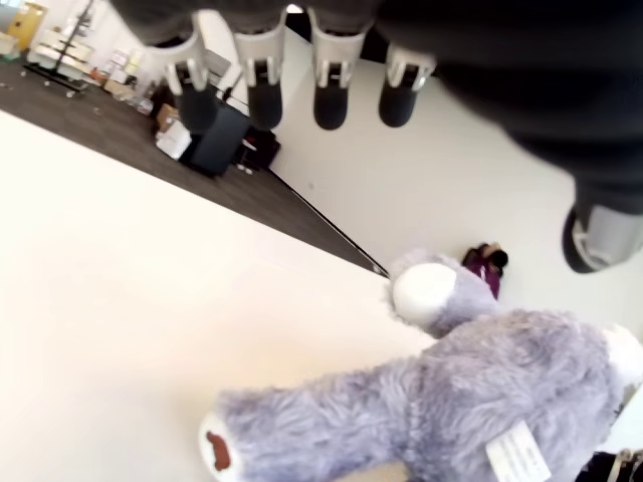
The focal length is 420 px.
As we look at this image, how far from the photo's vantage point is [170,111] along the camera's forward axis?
14.147 feet

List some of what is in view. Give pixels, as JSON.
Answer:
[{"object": "doll", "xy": [471, 402]}]
